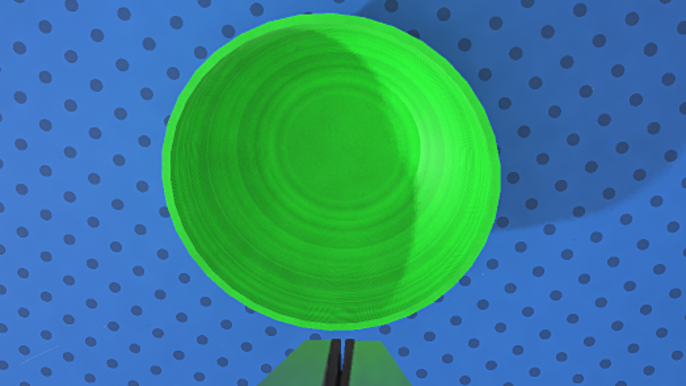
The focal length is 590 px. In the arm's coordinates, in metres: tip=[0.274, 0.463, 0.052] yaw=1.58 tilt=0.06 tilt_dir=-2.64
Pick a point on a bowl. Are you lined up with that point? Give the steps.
Bowl: pixel (331, 171)
Where the gripper would land: (372, 184)
Gap right in the picture ≈ -0.018 m
Gap up in the picture ≈ 0.005 m
Picture right, in the arm's axes = (cos(yaw), sin(yaw)) = (cos(1.58), sin(1.58)) = (-0.009, 1.000)
Picture up, in the arm's axes = (-sin(yaw), cos(yaw)) = (-1.000, -0.009)
Move = gap right × picture right + gap up × picture up = -0.018 × (-0.009, 1.000) + 0.005 × (-1.000, -0.009) = (-0.005, -0.018) m
Goal = tip + move = (0.274, 0.463) + (-0.005, -0.018) = (0.269, 0.445) m
Distance to move = √((-0.005)² + (-0.018)²) = 0.019 m
Lined up (within 0.02 m)? 0.019 < 0.02, so yes
